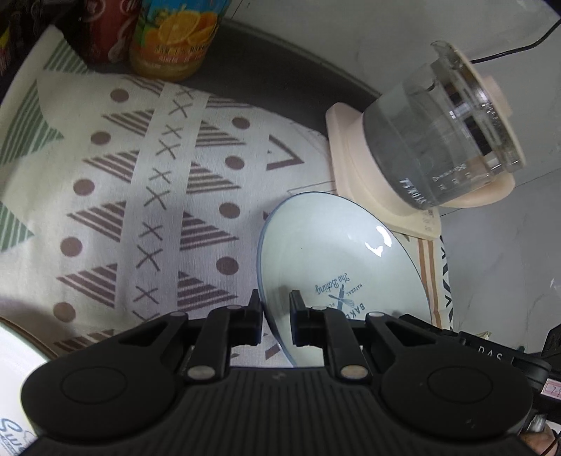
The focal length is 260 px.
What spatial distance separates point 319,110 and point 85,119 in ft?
0.874

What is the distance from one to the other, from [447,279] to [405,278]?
25.3 centimetres

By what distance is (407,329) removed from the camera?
82 mm

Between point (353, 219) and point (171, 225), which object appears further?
point (353, 219)

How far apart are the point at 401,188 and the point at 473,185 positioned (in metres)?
0.082

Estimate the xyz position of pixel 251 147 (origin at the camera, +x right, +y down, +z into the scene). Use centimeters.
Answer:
(-2.5, -8.2, 24.0)

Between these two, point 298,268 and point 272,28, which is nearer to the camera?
point 298,268

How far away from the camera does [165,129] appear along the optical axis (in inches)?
7.94

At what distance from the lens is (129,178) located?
17.6cm

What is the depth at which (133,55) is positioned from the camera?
0.584ft

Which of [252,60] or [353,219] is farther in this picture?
[252,60]

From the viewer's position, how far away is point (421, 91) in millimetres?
194

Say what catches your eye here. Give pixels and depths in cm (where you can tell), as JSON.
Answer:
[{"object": "patterned cloth", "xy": [140, 196], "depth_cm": 17.8}, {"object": "red can", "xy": [102, 31]}, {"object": "glass kettle", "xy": [441, 140]}, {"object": "pale blue plate", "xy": [336, 253], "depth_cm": 21.3}, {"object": "white dish", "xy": [13, 354]}]

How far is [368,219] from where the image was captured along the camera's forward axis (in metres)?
0.225

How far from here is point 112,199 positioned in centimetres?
16.5

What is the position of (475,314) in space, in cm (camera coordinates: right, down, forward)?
(73.5, 29.9, 72.8)

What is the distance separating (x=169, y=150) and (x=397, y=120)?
8.47 inches

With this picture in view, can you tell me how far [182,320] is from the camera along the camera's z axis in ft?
0.291
